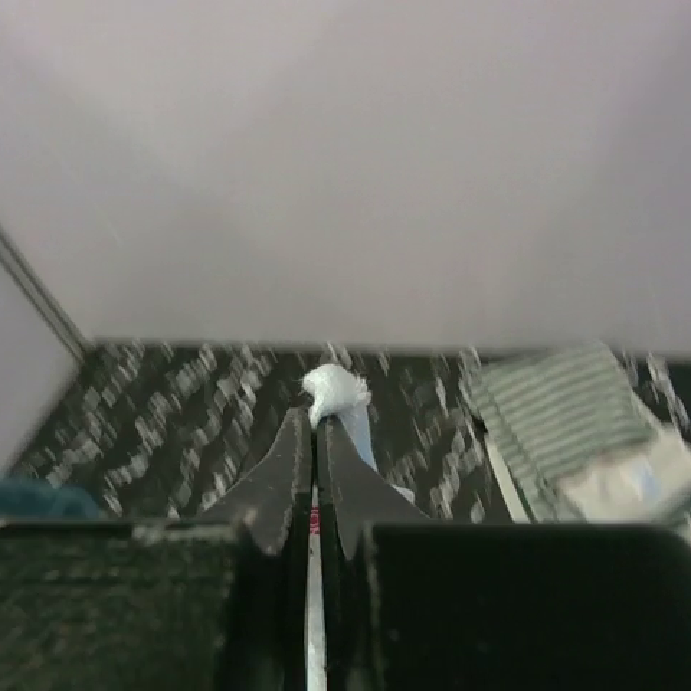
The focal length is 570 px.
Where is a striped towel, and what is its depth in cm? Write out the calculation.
Pixel: (563, 409)
Opposite edges: (502, 456), (631, 390)
Span in pixels = √((631 - 502)² + (456 - 390)²) = 145 px
Actual span ≈ 18.6 cm
Depth = focal length × actual span / span in pixels = 570 × 18.6 / 145 = 73.1 cm
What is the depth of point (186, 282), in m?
0.923
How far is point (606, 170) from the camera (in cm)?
61.2
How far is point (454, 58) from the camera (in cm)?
56.5
